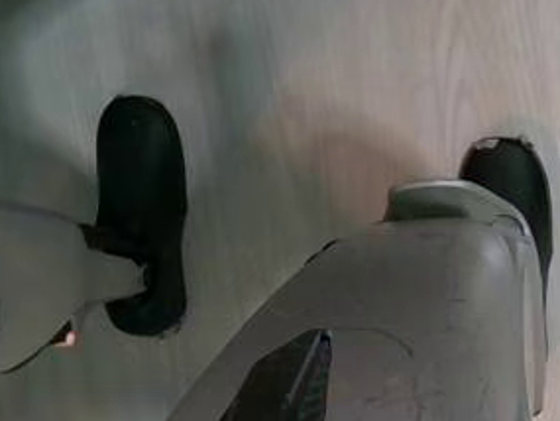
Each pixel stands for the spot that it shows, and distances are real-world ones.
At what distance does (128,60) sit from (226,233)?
0.510 ft

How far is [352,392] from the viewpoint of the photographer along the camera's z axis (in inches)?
5.68

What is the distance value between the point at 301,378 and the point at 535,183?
1.692ft

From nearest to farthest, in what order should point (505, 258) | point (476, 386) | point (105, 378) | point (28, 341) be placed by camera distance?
point (476, 386)
point (505, 258)
point (28, 341)
point (105, 378)

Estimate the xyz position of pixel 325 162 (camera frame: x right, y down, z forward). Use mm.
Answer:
(36, -38, 628)

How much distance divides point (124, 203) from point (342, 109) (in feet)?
0.603

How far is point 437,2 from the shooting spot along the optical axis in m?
0.582

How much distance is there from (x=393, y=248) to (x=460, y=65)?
392 millimetres

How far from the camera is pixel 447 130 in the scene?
59.6 centimetres

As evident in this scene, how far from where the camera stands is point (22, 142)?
2.288ft

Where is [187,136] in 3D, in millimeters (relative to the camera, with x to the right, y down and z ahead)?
(-72, -58, 657)

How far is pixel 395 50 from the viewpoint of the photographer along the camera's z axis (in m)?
0.596

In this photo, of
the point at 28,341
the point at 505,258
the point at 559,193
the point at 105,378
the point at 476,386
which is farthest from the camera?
the point at 105,378

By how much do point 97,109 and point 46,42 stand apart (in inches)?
2.53

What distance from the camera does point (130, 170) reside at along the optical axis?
638mm

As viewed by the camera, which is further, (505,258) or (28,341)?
(28,341)

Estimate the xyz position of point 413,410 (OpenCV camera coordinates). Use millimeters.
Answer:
(24, 36, 140)

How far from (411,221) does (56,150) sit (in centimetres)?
47.7

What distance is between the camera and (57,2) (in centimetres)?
66.4

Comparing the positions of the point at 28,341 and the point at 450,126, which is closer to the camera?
the point at 28,341

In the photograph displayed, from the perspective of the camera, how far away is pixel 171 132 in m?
0.649

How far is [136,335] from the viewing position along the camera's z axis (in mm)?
702
